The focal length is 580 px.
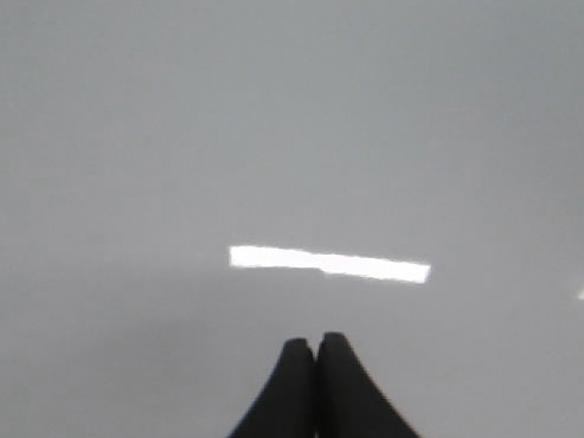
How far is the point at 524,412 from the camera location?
190 millimetres

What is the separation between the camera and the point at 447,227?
0.643ft

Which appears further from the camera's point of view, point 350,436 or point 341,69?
point 341,69

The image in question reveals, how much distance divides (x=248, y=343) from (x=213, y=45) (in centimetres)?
10.4

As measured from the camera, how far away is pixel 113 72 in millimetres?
207

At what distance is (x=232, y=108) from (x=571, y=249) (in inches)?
4.95

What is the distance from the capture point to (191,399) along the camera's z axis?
0.196 meters

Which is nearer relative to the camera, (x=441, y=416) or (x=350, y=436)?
(x=350, y=436)

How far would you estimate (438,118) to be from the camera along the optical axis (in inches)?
7.83

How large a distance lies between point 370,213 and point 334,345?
0.309 ft

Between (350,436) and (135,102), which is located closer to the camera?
(350,436)

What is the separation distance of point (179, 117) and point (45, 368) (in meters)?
0.095

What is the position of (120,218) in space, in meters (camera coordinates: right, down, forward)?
(-0.058, 0.000, 0.201)

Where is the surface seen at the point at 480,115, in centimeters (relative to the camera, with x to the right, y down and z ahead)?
(6.5, -3.6, 19.8)

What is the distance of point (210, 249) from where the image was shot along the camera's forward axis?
199 mm

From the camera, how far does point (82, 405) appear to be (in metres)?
0.195

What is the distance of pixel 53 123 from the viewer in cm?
20.5

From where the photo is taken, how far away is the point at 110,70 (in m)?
0.207

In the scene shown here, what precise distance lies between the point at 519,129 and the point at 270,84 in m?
0.087

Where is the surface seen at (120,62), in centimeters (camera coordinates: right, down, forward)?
(-6.0, -5.5, 20.7)

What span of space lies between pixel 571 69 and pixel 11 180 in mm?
195
